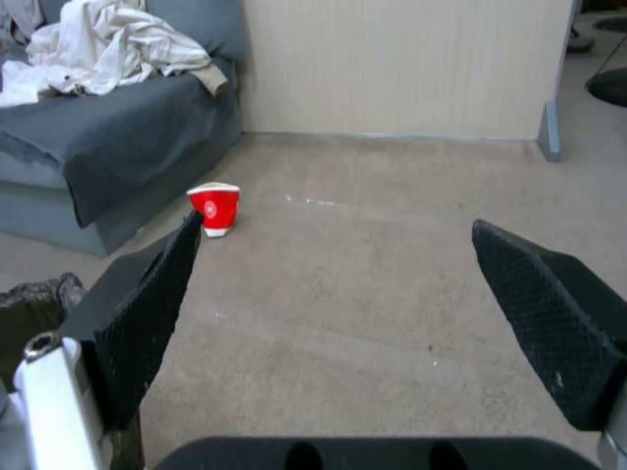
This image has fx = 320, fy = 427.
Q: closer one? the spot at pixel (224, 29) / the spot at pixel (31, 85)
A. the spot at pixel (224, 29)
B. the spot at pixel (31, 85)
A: B
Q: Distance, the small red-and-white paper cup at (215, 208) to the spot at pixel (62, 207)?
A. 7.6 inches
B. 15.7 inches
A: B
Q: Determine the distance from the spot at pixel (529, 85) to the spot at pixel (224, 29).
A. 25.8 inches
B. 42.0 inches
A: B
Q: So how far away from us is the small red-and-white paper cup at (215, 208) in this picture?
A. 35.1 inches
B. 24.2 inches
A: A
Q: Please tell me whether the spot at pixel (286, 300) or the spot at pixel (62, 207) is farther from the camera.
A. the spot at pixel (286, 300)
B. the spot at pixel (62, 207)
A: B
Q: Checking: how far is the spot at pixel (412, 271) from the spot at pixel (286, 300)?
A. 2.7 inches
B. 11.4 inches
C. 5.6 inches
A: B
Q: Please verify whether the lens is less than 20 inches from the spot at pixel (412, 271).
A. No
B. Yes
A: A
